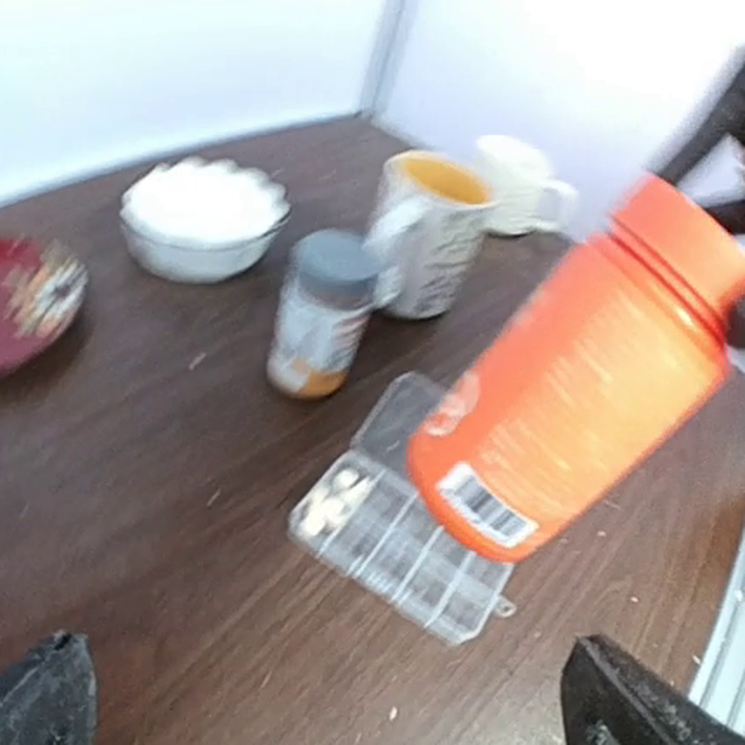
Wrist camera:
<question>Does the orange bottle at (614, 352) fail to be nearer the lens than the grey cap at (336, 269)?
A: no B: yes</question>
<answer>A</answer>
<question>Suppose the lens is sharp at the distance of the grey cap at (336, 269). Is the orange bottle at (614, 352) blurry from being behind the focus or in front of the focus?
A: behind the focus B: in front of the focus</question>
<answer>B</answer>
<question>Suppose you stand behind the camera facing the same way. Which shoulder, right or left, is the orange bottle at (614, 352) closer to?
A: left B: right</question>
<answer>B</answer>
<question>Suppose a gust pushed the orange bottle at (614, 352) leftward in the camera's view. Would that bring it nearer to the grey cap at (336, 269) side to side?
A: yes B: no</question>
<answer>A</answer>
